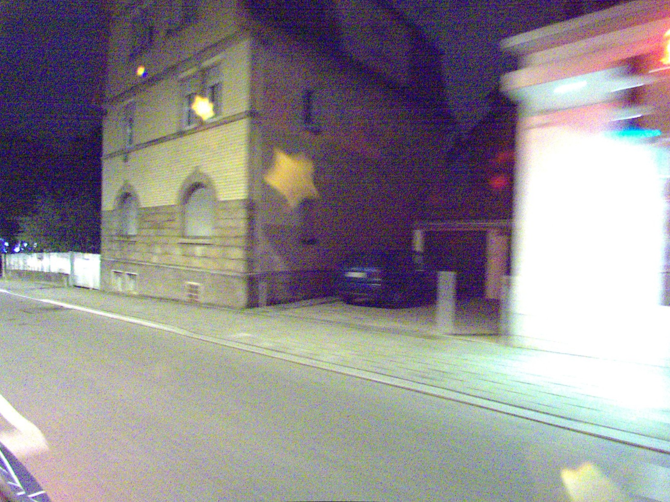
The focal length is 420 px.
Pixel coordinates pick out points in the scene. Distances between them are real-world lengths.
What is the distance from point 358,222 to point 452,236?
306 centimetres

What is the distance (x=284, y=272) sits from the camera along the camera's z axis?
1096 centimetres

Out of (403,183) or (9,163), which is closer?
(403,183)

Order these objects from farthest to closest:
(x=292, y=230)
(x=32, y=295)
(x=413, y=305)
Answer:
(x=32, y=295)
(x=292, y=230)
(x=413, y=305)

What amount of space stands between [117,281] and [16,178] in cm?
2490

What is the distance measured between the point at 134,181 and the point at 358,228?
7.76m

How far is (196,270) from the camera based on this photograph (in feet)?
37.4

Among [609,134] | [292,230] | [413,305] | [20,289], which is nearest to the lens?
[609,134]

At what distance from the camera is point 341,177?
12.5 m

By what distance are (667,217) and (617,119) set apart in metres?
1.30

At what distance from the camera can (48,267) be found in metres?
20.5

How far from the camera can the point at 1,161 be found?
107 feet

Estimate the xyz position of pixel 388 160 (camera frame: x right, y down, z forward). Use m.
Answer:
(1.85, -3.03, 14.38)

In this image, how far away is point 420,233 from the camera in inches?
564

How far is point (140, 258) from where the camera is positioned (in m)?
13.9

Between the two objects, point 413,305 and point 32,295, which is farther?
point 32,295

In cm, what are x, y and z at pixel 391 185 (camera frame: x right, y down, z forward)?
(199, -221, 1457)

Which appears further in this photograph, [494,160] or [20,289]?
[494,160]

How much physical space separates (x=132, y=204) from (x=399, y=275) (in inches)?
401

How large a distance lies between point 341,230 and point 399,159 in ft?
13.1

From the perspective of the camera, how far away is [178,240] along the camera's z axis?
12191 millimetres

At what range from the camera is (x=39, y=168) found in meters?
34.2

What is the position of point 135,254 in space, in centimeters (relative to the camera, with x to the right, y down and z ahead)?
(-672, 11, 1404)
